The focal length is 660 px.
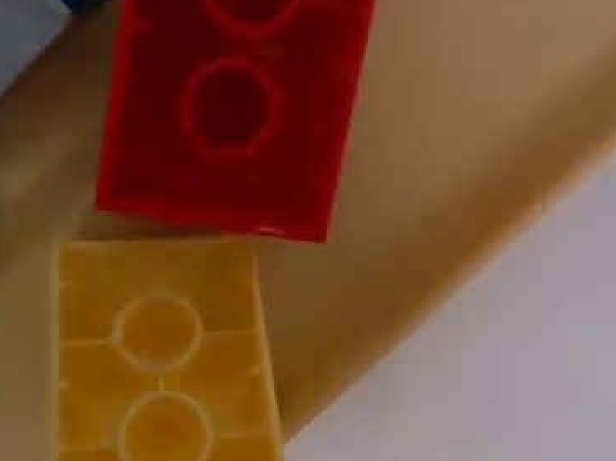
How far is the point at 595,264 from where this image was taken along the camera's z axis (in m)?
0.132

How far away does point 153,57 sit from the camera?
8.5cm

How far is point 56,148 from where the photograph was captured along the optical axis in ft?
0.341

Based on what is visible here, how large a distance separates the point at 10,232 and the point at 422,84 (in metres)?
0.074

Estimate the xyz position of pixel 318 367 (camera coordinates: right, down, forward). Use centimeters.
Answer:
(0.2, 2.5, 11.8)

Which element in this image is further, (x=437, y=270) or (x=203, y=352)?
(x=437, y=270)

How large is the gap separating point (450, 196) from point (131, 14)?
0.210ft

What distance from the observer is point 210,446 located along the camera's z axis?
8.7cm

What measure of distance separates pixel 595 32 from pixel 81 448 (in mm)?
109

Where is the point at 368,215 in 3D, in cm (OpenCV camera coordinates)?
(1.0, -0.2, 11.8)

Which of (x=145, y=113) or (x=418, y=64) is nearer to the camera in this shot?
(x=145, y=113)

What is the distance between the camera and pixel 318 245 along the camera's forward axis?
0.117m

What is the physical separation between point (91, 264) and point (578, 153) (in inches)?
3.39

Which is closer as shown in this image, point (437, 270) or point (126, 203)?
point (126, 203)

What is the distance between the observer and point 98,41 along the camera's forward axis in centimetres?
10.3

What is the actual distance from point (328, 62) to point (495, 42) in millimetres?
41

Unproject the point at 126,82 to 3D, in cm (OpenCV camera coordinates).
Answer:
(-2.4, -1.9, 8.5)

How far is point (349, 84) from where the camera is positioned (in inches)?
3.59

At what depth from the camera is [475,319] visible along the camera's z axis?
0.423 feet

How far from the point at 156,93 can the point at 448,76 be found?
2.13 inches

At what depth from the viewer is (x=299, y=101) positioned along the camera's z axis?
0.090 meters
